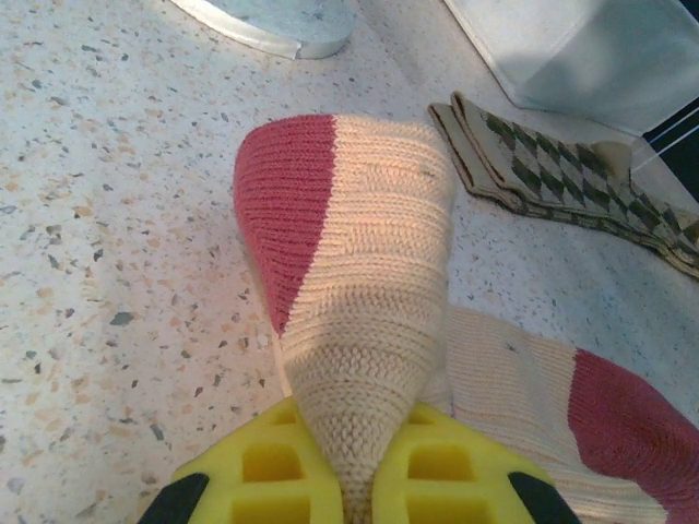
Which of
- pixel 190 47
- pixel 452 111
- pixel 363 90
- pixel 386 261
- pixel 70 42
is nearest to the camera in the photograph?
pixel 386 261

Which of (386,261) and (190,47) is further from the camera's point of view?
(190,47)

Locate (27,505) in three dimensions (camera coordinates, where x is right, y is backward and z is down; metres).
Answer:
(-0.060, -0.078, 0.044)

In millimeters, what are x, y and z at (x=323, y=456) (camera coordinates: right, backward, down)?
(-4, -69, 31)

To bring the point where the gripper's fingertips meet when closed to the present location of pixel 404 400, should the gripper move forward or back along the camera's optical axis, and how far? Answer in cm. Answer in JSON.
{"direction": "back", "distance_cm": 2.0}

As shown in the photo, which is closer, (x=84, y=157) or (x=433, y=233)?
(x=433, y=233)

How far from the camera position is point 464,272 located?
0.188 m

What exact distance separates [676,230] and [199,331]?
0.411 meters

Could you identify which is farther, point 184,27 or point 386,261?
point 184,27

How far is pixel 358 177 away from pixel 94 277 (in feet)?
0.235

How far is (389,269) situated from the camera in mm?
79

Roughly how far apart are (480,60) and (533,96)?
0.055 m

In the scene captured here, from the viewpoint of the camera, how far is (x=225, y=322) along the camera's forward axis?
117 mm

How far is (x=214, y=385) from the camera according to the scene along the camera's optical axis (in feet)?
0.351

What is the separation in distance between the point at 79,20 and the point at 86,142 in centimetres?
5.8

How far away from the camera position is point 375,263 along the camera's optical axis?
0.079 metres

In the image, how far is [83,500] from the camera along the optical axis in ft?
0.270

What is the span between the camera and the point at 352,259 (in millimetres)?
80

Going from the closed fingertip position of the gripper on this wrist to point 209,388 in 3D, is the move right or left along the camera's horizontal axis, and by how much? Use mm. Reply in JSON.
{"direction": "left", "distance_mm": 37}

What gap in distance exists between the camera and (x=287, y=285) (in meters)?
0.083

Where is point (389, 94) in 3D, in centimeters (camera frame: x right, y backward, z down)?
(2.2, -24.1, -9.7)

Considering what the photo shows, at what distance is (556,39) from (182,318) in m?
0.329

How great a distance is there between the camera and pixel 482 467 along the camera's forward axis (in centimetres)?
6.3

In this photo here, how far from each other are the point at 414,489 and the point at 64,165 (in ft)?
0.396

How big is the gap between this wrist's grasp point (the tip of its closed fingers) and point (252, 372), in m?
0.035

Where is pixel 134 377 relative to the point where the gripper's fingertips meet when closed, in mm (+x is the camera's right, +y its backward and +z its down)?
(-52, -5, -9)

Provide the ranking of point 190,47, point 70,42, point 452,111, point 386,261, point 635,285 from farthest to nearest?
point 635,285 > point 452,111 > point 190,47 > point 70,42 > point 386,261
